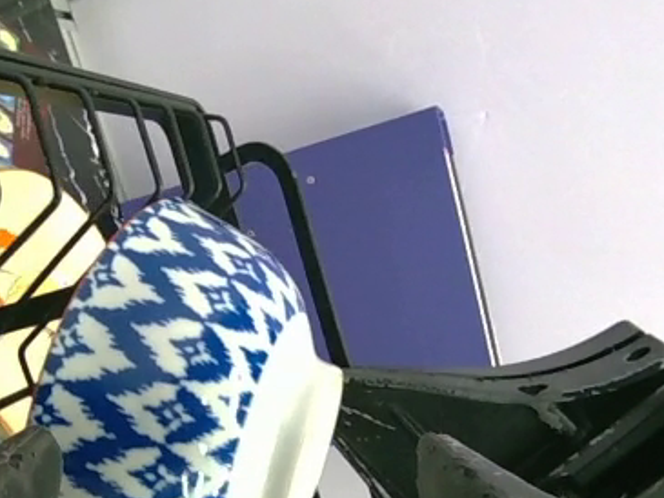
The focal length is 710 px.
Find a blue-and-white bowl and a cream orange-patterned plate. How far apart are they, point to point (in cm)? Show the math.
Blue-and-white bowl: pixel (188, 398), depth ≈ 15.8 cm
Cream orange-patterned plate: pixel (26, 193), depth ≈ 49.8 cm
Gap in the image plane ≈ 18.8 cm
Depth gap = 49.8 − 15.8 = 34.0 cm
Straight-line distance = √(gap in the image plane² + depth gap²) = √(18.8² + 34.0²) = 38.9 cm
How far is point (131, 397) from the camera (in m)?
0.16
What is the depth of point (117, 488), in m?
0.16
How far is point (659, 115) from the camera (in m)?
0.60
